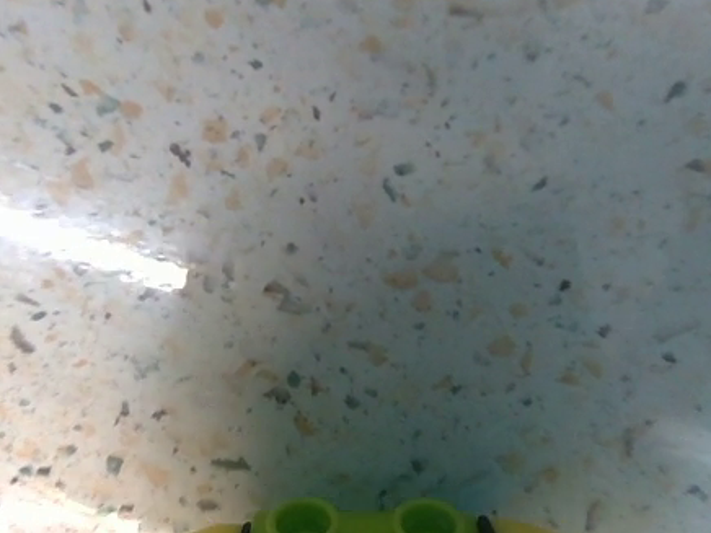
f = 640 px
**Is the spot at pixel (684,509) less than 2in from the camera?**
No.

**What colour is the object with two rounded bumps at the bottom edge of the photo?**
Yellow-green

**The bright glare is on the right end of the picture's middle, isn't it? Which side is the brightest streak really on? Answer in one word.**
Left

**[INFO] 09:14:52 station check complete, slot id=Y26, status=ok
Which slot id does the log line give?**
The log line gives the slot id as Y26.

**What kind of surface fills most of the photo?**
A pale, speckled, stone-like surface

